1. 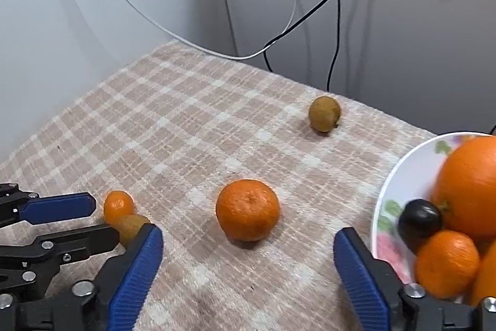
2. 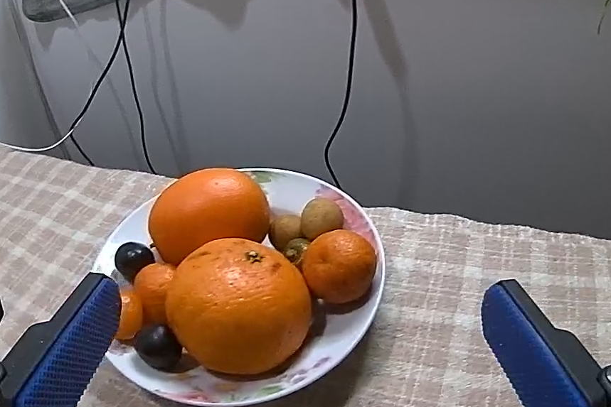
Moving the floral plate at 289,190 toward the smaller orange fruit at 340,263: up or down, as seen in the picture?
down
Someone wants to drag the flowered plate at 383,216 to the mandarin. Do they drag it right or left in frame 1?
left
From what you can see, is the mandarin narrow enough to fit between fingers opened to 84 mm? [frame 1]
yes
